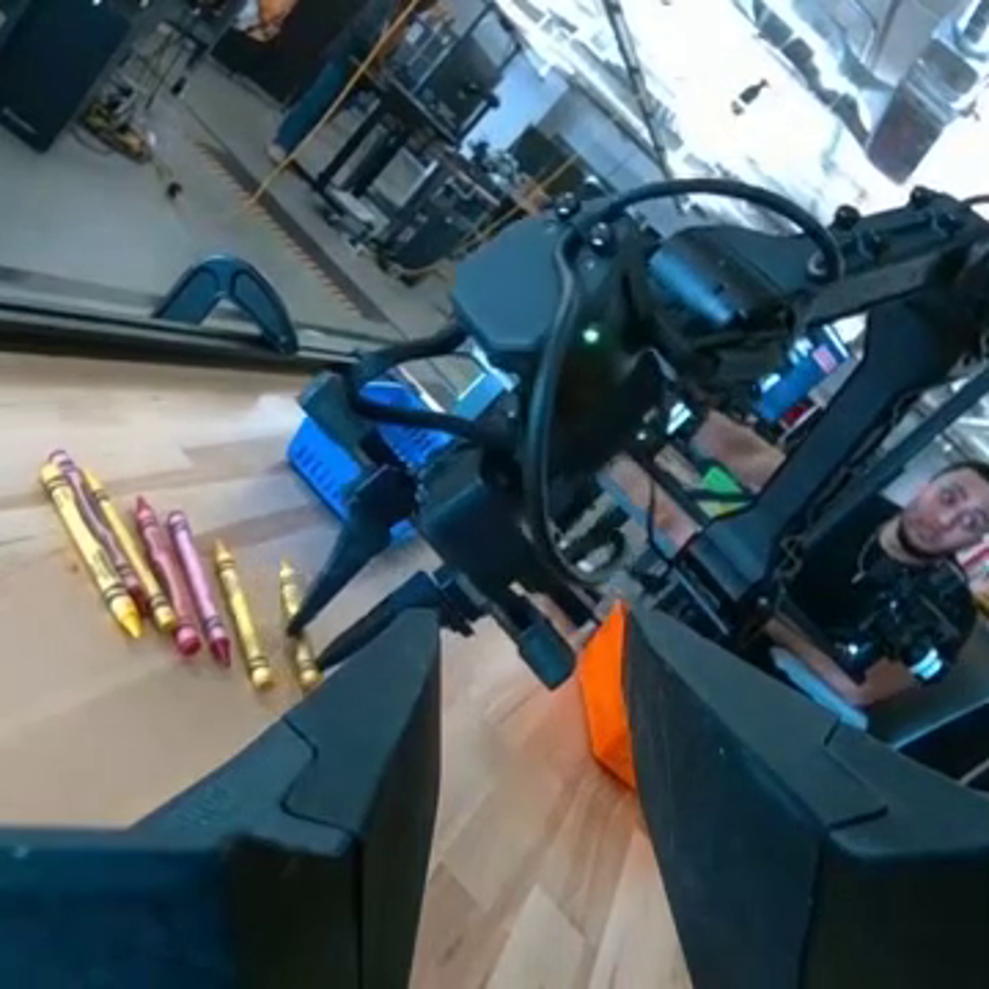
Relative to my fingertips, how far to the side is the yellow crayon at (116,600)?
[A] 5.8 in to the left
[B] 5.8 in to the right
A
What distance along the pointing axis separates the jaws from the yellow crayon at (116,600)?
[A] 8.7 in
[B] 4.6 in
A
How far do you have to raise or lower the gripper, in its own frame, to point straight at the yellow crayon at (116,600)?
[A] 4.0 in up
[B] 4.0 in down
B
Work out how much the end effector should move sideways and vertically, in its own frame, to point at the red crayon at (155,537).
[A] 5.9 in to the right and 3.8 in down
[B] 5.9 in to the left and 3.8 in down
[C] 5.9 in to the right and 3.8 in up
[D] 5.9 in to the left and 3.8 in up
B
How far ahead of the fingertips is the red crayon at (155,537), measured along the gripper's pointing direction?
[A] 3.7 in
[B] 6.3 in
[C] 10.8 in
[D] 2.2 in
C
